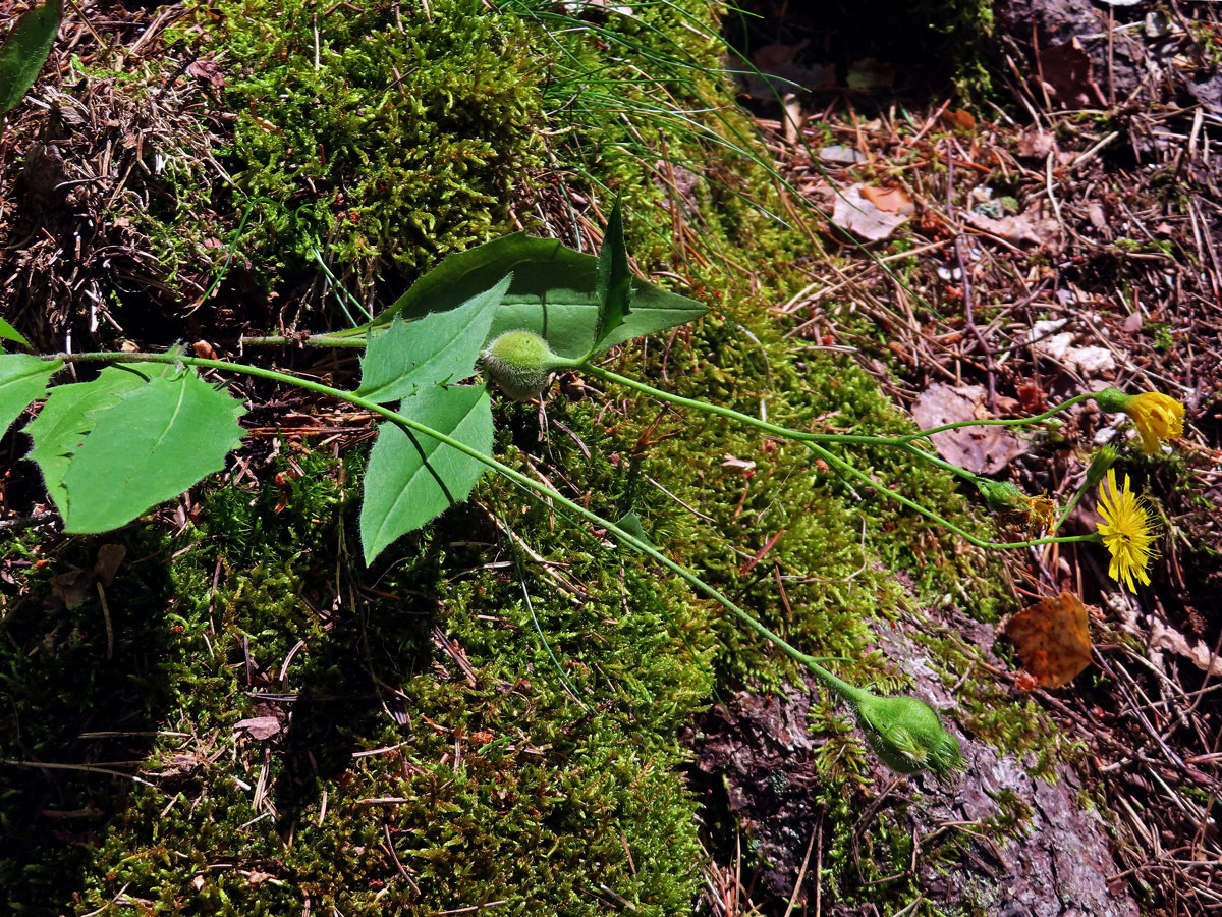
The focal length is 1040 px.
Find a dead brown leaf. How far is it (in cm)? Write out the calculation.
Pixel: (965, 438)
Endpoints: (922, 392), (1007, 464)
Apparent size = sqrt((1007 - 922)^2 + (464 - 392)^2) = 111 px
Actual size: about 2.9 cm
Depth = focal length * actual size / apparent size = 1040 * 2.9 / 111 = 27.2 cm
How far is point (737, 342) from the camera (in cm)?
24.6
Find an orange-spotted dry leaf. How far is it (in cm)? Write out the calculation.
Pixel: (1052, 638)
Endpoints: (1050, 597), (1055, 686)
Apparent size = sqrt((1055 - 1050)^2 + (686 - 597)^2) = 89 px
Actual size: about 2.1 cm
Depth = focal length * actual size / apparent size = 1040 * 2.1 / 89 = 24.5 cm
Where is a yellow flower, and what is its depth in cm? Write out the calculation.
Pixel: (1125, 531)
Endpoints: (1113, 469), (1135, 591)
Apparent size = sqrt((1135 - 1113)^2 + (591 - 469)^2) = 124 px
Actual size: about 2.4 cm
Depth = focal length * actual size / apparent size = 1040 * 2.4 / 124 = 20.1 cm
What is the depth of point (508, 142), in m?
0.220
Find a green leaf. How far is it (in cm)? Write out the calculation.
Pixel: (540, 293)
Endpoints: (415, 281), (707, 311)
Apparent size = sqrt((707 - 415)^2 + (311 - 281)^2) = 294 px
Actual size: about 5.5 cm
Depth = focal length * actual size / apparent size = 1040 * 5.5 / 294 = 19.5 cm
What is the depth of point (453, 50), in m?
0.220
